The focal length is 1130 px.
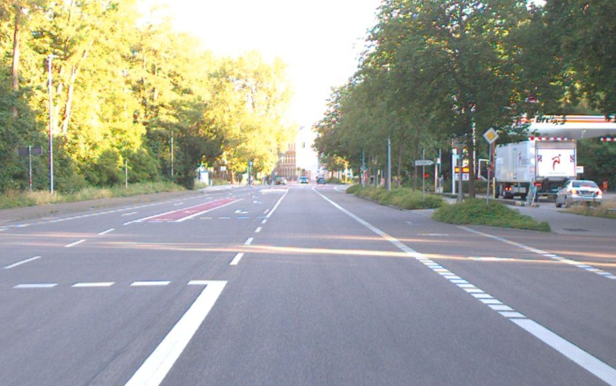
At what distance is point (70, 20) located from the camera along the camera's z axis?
7734 cm

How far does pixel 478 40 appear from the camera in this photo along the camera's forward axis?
127 ft

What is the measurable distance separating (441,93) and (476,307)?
26.0 meters

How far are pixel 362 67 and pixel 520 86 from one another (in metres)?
5.87

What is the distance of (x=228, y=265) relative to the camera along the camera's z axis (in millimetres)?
19492

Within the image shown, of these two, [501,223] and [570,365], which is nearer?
[570,365]

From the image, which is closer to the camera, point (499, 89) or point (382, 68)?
point (499, 89)

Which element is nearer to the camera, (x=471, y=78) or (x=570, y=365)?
(x=570, y=365)

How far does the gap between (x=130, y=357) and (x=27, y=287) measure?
698 cm

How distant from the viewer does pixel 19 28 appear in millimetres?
66519

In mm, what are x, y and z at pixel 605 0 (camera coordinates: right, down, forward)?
(9911, -6099, 37152)

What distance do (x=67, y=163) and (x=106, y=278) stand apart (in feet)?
191

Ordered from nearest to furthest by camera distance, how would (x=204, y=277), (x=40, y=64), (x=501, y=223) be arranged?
1. (x=204, y=277)
2. (x=501, y=223)
3. (x=40, y=64)

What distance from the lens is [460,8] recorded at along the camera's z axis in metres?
41.8

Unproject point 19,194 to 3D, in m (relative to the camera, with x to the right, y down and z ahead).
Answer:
(-15.54, 0.07, 60.97)

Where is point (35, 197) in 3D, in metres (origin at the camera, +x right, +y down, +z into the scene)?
(-14.93, 0.27, 61.87)

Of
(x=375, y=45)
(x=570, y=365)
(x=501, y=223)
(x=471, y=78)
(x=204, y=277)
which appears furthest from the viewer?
(x=375, y=45)

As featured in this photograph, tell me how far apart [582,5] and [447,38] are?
16.3 feet

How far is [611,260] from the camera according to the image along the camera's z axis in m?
21.9

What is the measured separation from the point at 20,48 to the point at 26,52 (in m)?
2.39

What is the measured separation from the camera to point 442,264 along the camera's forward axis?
66.1 feet

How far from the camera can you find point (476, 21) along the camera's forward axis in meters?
39.5

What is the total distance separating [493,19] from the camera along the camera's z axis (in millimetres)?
42086
